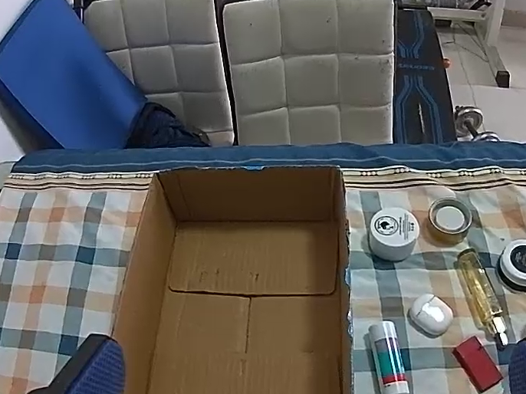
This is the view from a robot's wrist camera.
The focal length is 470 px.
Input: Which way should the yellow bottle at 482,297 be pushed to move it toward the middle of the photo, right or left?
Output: left
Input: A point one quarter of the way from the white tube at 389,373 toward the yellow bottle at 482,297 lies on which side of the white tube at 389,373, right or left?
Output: right
